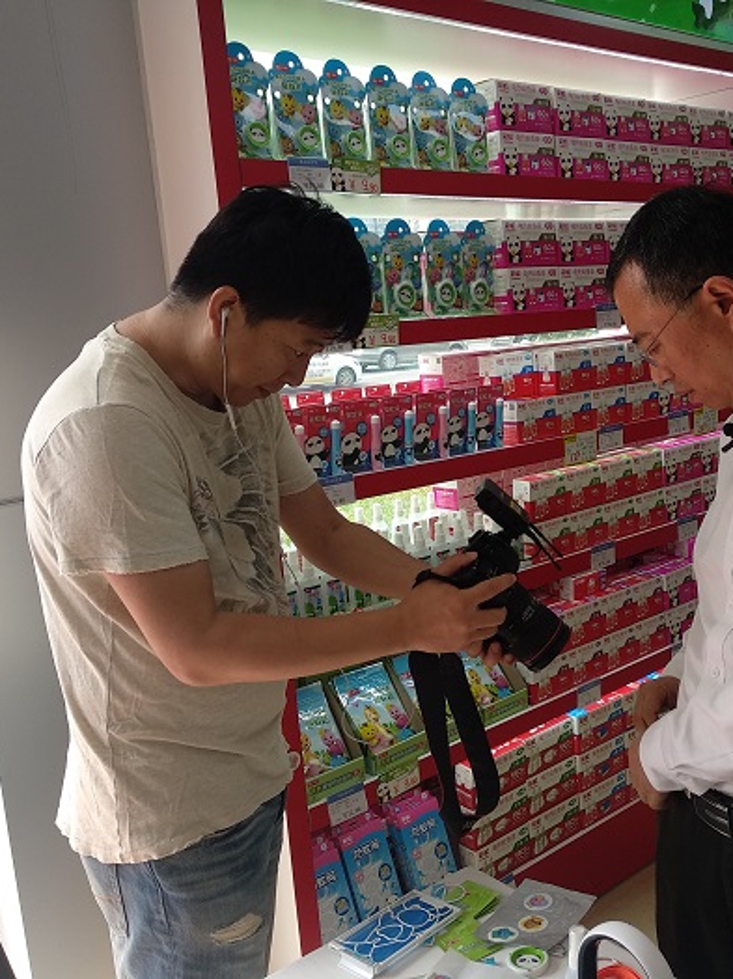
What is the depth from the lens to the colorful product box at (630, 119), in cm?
247.6
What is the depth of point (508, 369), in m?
2.36
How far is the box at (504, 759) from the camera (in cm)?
241.1
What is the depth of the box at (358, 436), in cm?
203.3
